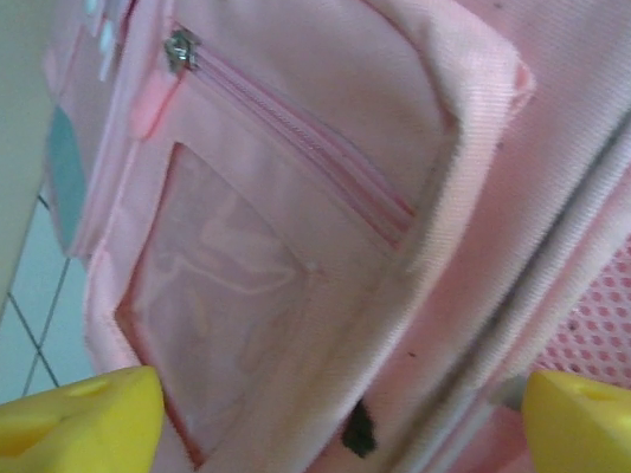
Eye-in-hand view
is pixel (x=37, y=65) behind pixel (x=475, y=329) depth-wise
yep
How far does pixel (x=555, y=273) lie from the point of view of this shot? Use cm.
8.8 centimetres
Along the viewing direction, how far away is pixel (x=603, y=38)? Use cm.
7.9 centimetres
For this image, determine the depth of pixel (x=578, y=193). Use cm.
8.4 centimetres
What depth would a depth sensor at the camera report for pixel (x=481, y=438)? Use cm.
10.4 centimetres
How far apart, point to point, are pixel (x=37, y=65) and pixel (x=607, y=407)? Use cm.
45.6 centimetres
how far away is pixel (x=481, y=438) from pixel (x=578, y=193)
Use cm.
5.8 centimetres
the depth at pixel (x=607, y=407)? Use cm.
7.3 centimetres
